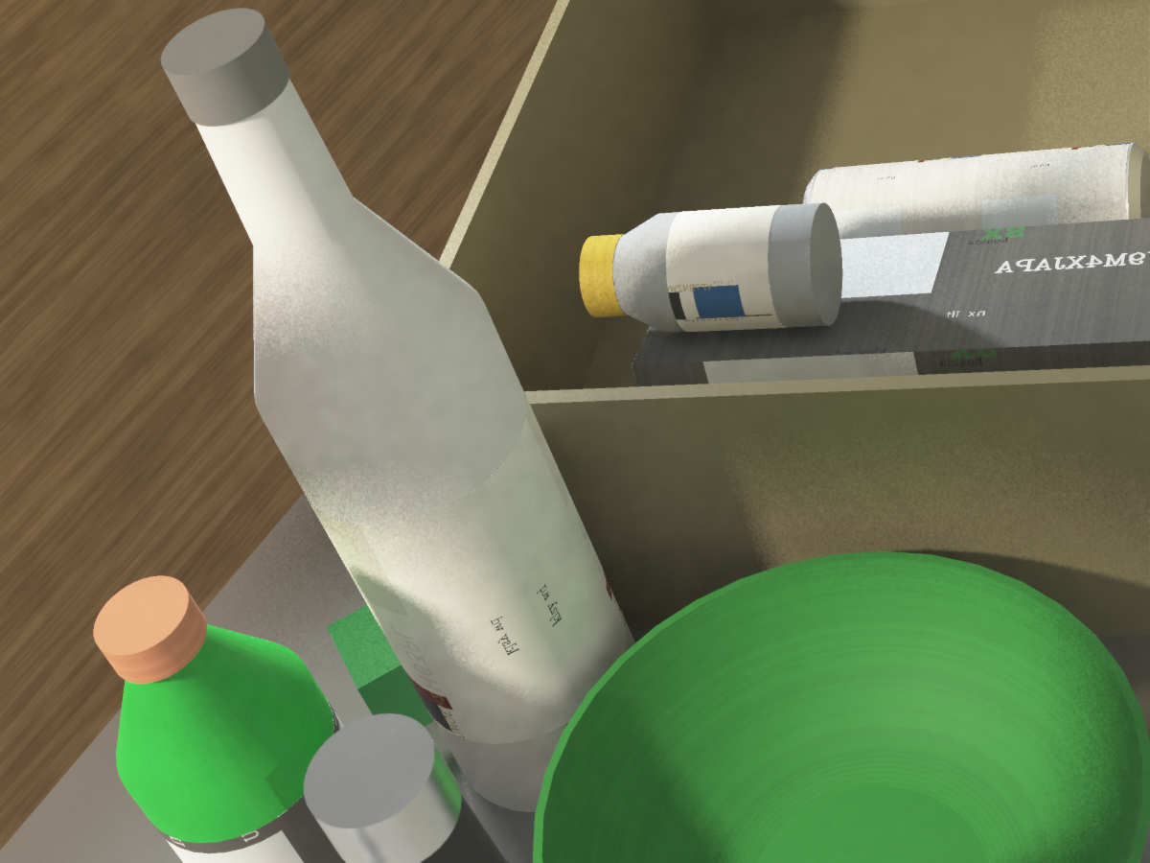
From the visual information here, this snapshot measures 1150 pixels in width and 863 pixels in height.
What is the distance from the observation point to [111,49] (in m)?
1.001

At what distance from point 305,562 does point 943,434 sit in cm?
30.9

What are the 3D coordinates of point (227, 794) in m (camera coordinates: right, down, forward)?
(-0.102, 0.107, 0.599)

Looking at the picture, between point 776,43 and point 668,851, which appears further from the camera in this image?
point 776,43

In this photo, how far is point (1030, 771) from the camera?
0.644 m

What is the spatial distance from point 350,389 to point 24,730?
53.2cm

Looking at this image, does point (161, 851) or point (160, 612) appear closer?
point (160, 612)

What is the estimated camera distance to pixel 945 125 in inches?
36.10

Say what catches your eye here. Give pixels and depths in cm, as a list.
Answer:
- bottle (214,730): 59.6 cm

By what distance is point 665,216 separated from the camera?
72.9cm

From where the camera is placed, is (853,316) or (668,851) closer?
(668,851)

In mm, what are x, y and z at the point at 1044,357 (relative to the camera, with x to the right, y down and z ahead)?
(157, -25, 681)

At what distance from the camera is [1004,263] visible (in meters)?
0.726

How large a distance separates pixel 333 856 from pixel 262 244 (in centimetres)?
19.5

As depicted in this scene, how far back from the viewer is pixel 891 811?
662 millimetres

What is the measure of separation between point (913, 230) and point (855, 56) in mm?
201

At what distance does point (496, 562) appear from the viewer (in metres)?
0.632

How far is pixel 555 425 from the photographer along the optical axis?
686 millimetres
